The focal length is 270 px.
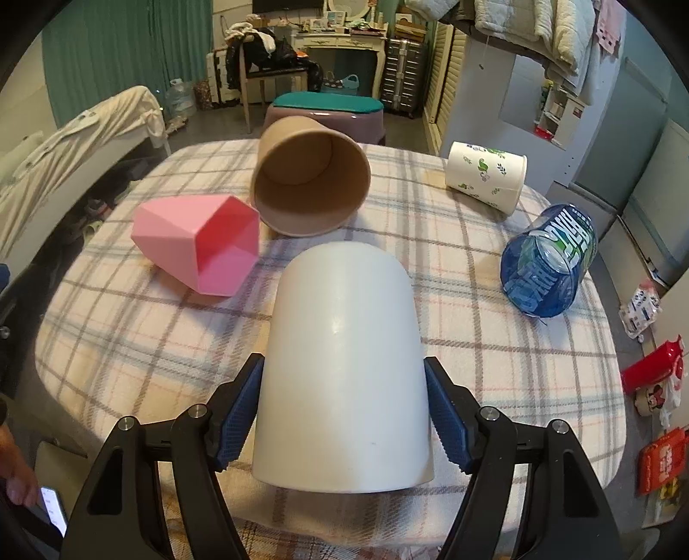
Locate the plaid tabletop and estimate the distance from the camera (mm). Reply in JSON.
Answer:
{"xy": [495, 353], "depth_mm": 156}

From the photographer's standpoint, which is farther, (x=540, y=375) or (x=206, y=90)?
(x=206, y=90)

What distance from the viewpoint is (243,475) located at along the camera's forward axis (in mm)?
107

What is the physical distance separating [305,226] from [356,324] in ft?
0.477

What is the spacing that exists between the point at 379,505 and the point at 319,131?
21.9cm

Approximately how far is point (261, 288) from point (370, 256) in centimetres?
9.9

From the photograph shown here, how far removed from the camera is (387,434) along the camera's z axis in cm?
6.5

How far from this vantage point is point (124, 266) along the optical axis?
18.4cm

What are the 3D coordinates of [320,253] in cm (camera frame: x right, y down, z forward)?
(-1.0, -1.5, 10.7)

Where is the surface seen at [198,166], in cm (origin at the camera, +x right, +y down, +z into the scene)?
(-19.1, -16.1, 28.3)

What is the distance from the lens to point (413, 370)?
0.085 metres

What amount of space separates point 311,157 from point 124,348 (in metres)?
0.230

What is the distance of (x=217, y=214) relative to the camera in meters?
0.134

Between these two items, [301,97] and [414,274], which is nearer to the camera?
[414,274]

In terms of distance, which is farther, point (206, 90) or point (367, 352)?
point (206, 90)

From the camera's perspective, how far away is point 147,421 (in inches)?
4.52

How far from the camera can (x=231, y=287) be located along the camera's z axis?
0.170 metres

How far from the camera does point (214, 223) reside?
135 millimetres

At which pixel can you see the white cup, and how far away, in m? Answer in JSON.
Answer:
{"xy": [345, 366], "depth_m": 0.077}
